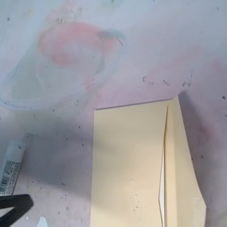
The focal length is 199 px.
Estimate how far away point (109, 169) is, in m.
0.264
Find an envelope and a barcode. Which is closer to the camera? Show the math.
Envelope: pixel (128, 180), depth: about 25.1 cm
Barcode: pixel (4, 183), depth: about 31.0 cm
Depths: 25.1 < 31.0
Answer: envelope
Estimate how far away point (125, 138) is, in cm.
26.3
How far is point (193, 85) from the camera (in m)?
0.239
